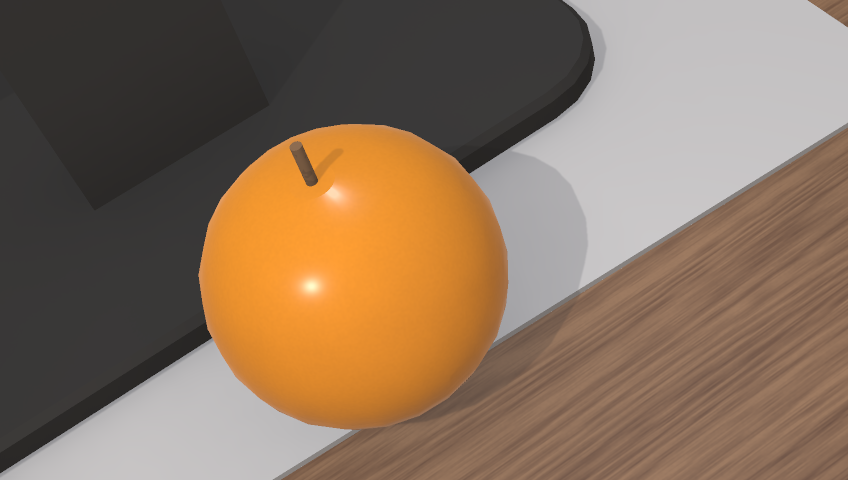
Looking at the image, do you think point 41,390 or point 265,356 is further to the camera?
point 41,390

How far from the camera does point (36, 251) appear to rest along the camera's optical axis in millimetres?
321

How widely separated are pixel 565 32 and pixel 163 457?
15.1 cm

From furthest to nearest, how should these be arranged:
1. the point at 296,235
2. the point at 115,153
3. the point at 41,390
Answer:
the point at 115,153 → the point at 41,390 → the point at 296,235

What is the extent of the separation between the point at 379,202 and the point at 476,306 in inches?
1.13

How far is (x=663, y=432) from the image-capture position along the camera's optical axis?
10.09 inches

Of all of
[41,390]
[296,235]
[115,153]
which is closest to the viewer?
[296,235]

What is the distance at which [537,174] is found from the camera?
0.309 metres

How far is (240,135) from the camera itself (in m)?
0.331

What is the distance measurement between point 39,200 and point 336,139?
0.123 m

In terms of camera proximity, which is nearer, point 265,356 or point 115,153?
point 265,356

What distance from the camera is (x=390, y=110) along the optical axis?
323mm

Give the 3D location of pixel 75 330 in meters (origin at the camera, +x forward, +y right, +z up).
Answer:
(0.299, -0.085, -0.022)

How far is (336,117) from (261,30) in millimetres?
50

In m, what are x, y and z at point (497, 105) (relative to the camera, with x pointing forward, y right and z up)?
(0.314, 0.019, 0.035)

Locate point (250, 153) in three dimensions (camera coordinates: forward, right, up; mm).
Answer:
(325, -46, 23)

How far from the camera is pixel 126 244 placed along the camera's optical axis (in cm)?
31.5

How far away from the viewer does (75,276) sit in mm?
312

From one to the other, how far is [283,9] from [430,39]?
0.052 m

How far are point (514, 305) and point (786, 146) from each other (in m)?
0.077

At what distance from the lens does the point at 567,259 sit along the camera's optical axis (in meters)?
0.290

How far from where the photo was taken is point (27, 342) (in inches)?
11.84
